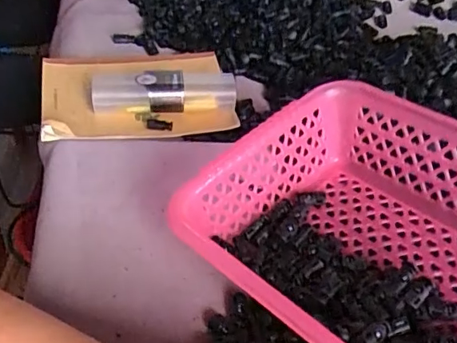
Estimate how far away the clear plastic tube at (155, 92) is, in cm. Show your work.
Endpoints: (90, 92), (237, 93)
Real size: about 16.2 cm
Size in pixels = sqrt((237 - 90)^2 + (93 - 92)^2) = 147 px
Focal length: about 500 px
Depth = focal length * real size / size in pixels = 500 * 16.2 / 147 = 55.1 cm
